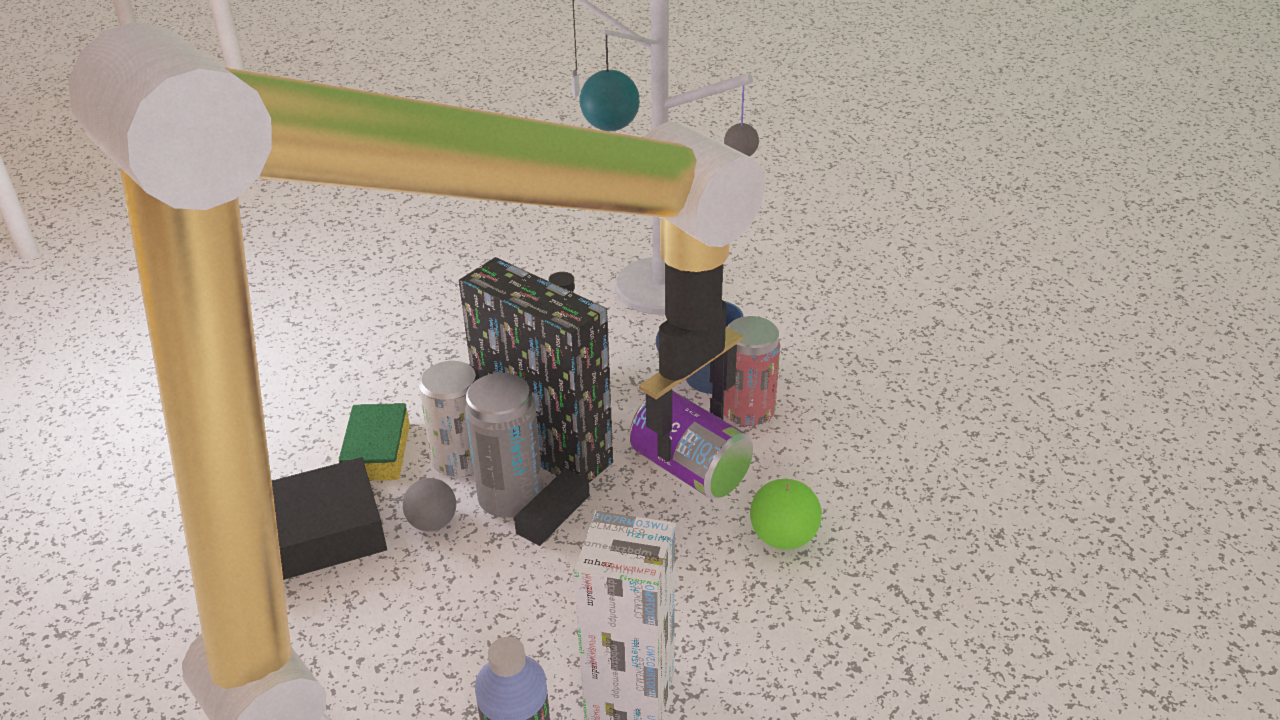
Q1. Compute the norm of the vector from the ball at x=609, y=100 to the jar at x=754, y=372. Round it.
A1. 1ft

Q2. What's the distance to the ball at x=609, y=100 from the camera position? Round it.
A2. 4ft

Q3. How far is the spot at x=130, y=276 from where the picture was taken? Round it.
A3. 5ft

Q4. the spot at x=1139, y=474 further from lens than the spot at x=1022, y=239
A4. Nope

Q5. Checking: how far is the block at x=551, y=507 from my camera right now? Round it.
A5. 4ft

